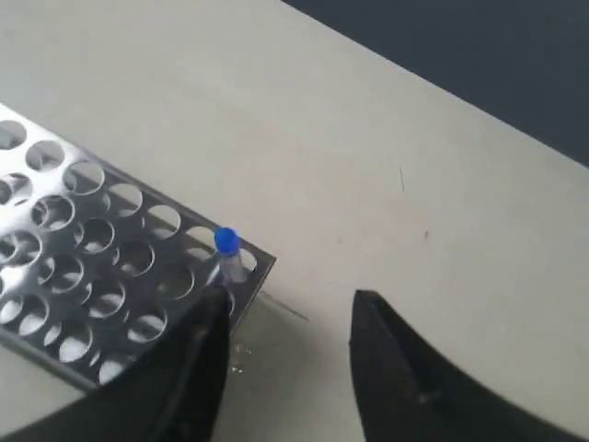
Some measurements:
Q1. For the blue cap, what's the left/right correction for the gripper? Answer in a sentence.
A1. It's 3.3 centimeters left.

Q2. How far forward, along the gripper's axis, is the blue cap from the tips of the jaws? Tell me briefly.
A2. About 11.1 centimeters along the axis.

